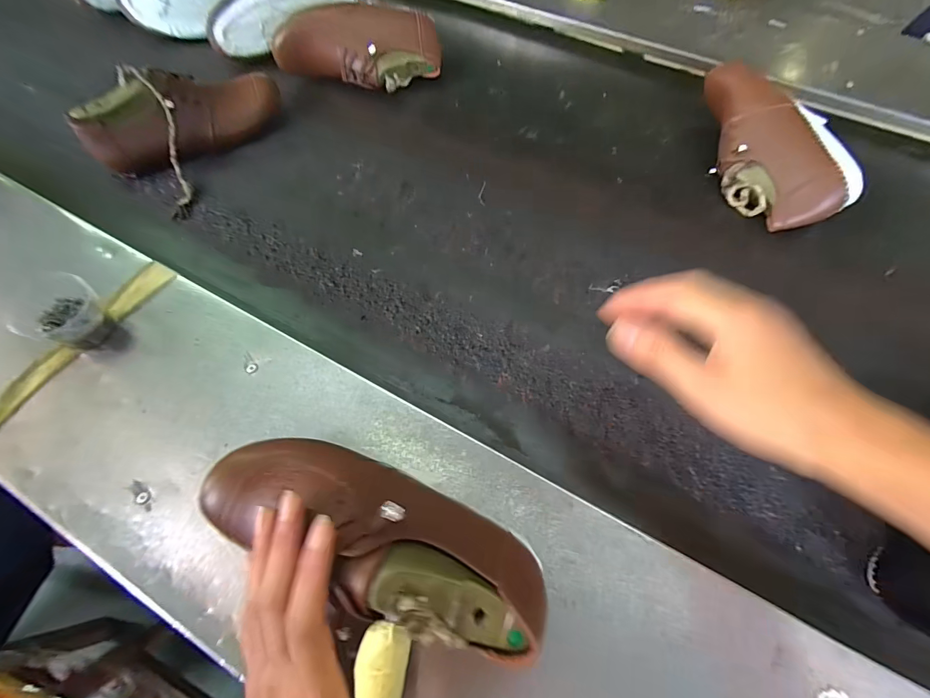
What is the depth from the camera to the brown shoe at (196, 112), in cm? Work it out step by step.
Edge pixels: (80, 143), (273, 81)
Actual span across the line of sight ~ 26.9 cm
Span in pixels = sqrt((273 - 80)**2 + (143 - 81)**2) = 203 px
Focal length ~ 400 px
Distance = focal length * actual span / span in pixels = 400 * 26.9 / 203 = 53.0 cm
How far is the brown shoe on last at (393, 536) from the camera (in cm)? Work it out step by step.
Edge pixels: (214, 464), (543, 642)
Actual span across the line of sight ~ 25.0 cm
Span in pixels = sqrt((543 - 214)**2 + (642 - 464)**2) = 374 px
Distance = focal length * actual span / span in pixels = 400 * 25.0 / 374 = 26.7 cm
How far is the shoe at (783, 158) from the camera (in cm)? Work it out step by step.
Edge pixels: (703, 82), (861, 193)
Actual span across the line of sight ~ 24.8 cm
Span in pixels = sqrt((861 - 703)**2 + (193 - 82)**2) = 193 px
Distance = focal length * actual span / span in pixels = 400 * 24.8 / 193 = 51.4 cm
